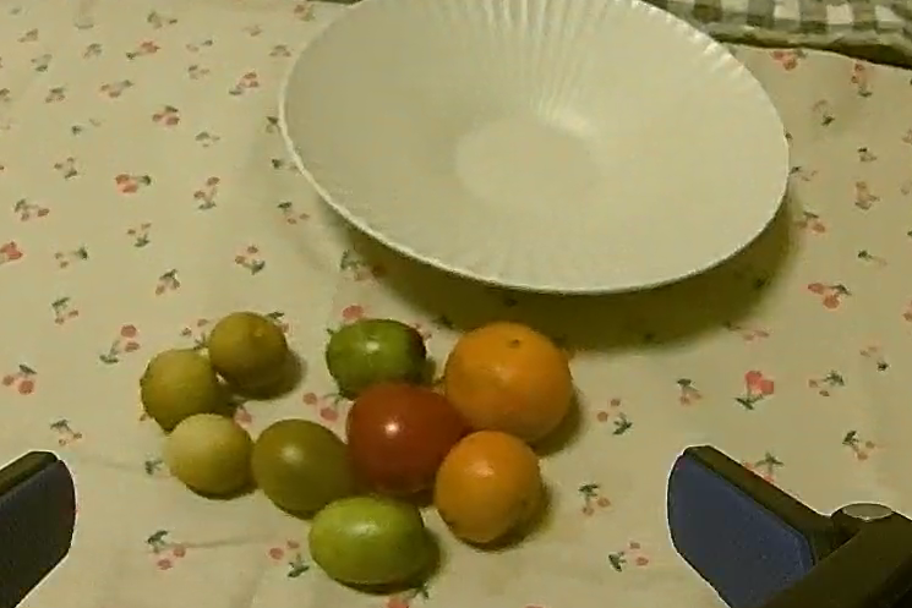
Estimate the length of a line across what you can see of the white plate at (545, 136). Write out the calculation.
Physical span ≈ 20.8 cm
Opposite edges: (283, 92), (787, 176)
Span in pixels = √((787 - 283)² + (176 - 92)²) = 511 px
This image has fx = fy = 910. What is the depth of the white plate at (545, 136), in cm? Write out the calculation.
Depth = focal length × physical span / span in pixels = 910 × 20.8 / 511 = 37.0 cm
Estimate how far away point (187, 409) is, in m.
0.289
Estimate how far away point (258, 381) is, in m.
0.303
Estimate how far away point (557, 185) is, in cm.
38.6
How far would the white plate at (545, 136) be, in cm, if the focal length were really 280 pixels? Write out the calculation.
Depth = focal length × physical span / span in pixels = 280 × 20.8 / 511 = 11.4 cm
